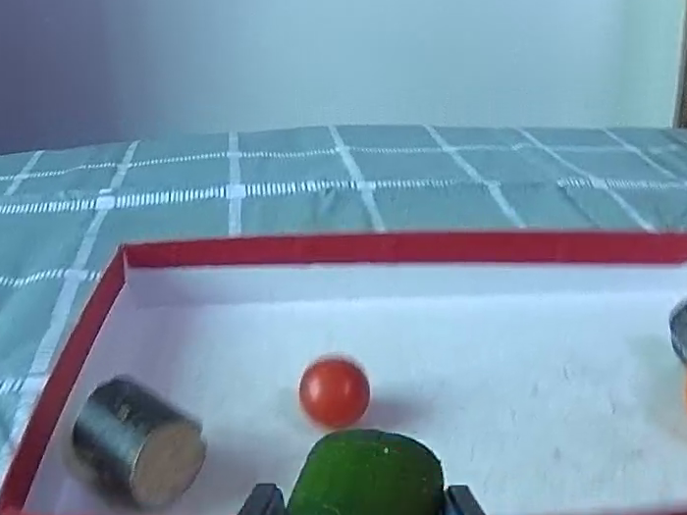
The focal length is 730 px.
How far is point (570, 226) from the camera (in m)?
0.46
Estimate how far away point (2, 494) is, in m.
0.19
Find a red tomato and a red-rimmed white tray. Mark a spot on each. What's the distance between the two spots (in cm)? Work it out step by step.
Red tomato: pixel (334, 389), depth ≈ 26.4 cm
Red-rimmed white tray: pixel (524, 354), depth ≈ 32.0 cm
Difference across the image ≈ 8.3 cm
Depth difference = 32.0 - 26.4 = 5.6 cm
Total distance = sqrt(difference across the image^2 + depth difference^2) = sqrt(8.3^2 + 5.6^2) = 10.0 cm
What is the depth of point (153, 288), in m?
0.35
